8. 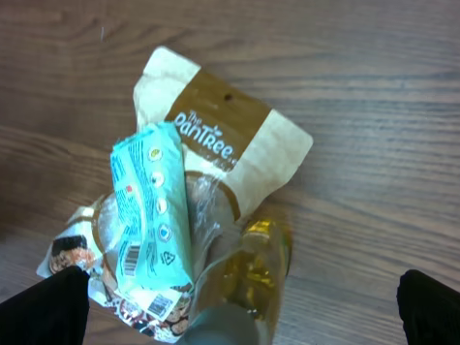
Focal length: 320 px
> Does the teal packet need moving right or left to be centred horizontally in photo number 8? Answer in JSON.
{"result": "right"}
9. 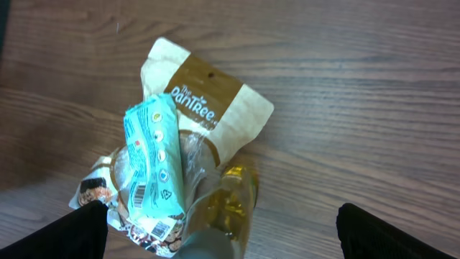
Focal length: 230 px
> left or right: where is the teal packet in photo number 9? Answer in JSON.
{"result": "left"}
